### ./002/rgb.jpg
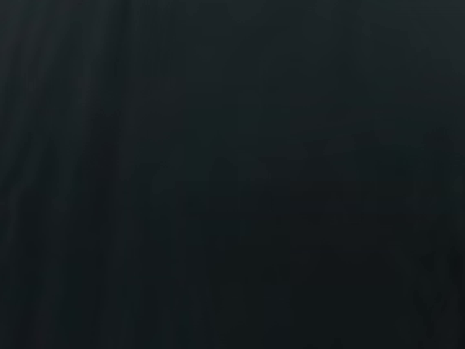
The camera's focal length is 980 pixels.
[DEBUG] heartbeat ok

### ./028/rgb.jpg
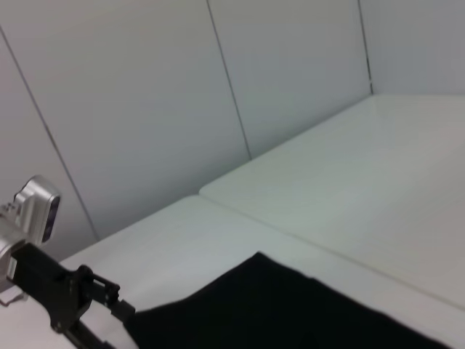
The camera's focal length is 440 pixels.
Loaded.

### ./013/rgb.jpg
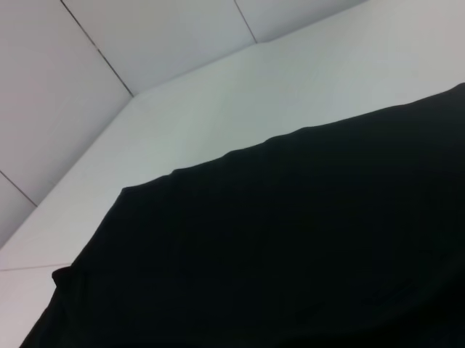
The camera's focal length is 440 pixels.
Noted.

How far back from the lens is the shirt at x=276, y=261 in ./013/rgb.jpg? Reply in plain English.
The picture puts the shirt at x=276, y=261 in ./013/rgb.jpg at a depth of 16.4 inches.
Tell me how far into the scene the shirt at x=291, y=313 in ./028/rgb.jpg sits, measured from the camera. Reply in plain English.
The shirt at x=291, y=313 in ./028/rgb.jpg has a depth from the camera of 20.3 inches.
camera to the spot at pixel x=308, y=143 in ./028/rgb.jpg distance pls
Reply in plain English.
The range from the camera to the spot at pixel x=308, y=143 in ./028/rgb.jpg is 39.5 inches.
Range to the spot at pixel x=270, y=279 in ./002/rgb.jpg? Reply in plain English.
The scene depth at the spot at pixel x=270, y=279 in ./002/rgb.jpg is 11.9 inches.
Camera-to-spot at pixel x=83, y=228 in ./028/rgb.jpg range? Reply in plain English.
As far as I can tell, the spot at pixel x=83, y=228 in ./028/rgb.jpg is 36.7 inches from the camera.
